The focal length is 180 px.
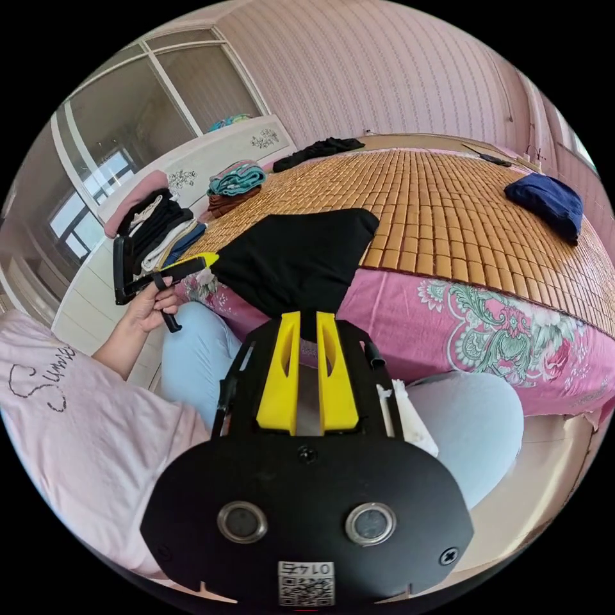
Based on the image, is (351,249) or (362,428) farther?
(351,249)

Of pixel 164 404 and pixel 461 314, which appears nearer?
pixel 461 314

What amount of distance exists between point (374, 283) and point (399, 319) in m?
0.058

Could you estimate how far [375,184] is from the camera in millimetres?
404

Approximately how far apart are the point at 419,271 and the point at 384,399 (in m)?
0.203

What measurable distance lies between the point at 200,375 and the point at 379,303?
380 millimetres

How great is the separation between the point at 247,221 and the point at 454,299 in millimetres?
579

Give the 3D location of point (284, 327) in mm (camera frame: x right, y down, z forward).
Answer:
(-15, 8, 104)

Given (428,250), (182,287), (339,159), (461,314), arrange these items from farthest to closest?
(339,159) → (182,287) → (428,250) → (461,314)

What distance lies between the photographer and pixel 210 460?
0.129 feet

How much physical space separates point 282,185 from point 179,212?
0.443 m

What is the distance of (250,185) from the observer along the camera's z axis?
659 millimetres

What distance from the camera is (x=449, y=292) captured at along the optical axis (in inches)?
7.11

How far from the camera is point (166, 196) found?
19.60 inches

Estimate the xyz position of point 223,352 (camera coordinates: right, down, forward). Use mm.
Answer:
(-201, 89, 389)

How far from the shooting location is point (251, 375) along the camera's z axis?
0.245 feet

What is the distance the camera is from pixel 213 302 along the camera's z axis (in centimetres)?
39.5

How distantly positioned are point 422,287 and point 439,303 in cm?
3.0

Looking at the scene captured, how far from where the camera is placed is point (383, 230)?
0.897 feet

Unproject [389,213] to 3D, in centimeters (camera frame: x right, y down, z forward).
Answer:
(15.5, -19.6, 29.7)

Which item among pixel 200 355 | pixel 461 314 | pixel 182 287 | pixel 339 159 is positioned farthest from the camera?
pixel 339 159

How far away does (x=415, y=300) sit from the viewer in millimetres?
193

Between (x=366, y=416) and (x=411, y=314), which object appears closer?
(x=366, y=416)
